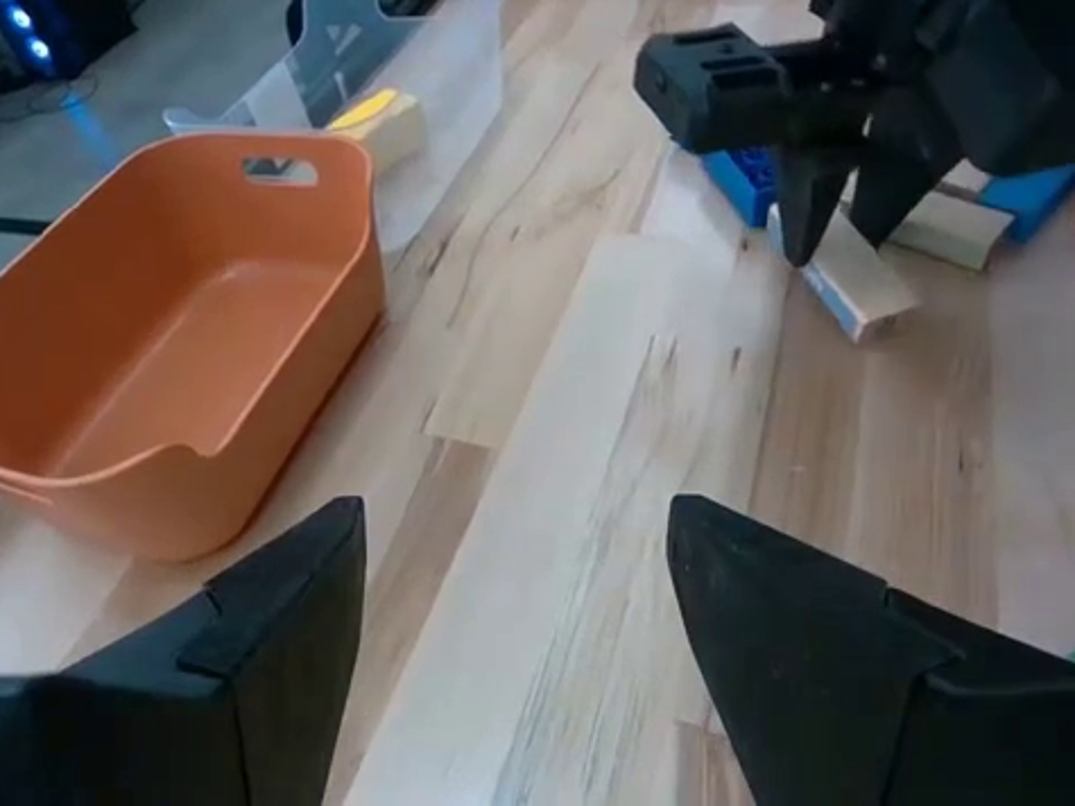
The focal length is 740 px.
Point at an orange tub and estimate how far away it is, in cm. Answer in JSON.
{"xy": [116, 388], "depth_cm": 37.3}
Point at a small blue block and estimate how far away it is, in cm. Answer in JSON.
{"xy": [741, 168], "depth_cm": 37.0}
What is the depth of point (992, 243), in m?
0.309
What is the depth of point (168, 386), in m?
0.370
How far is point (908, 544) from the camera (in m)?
0.247
